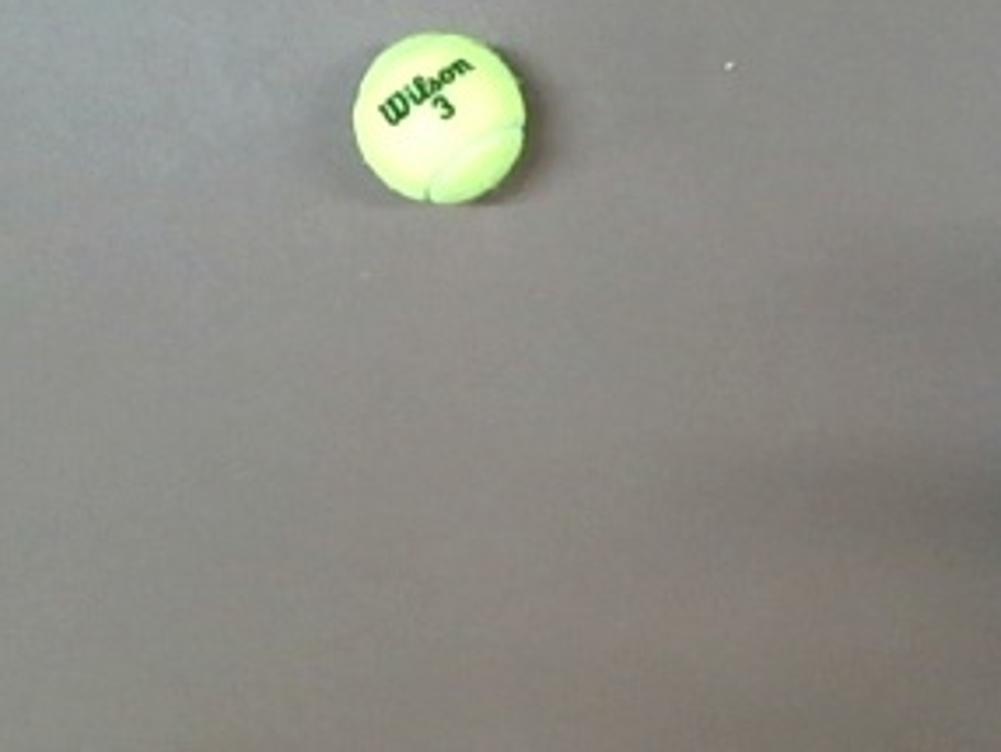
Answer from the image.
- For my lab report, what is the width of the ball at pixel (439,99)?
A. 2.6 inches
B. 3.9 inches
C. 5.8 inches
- A
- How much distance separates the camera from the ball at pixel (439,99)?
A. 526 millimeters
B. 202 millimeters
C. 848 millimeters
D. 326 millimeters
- A
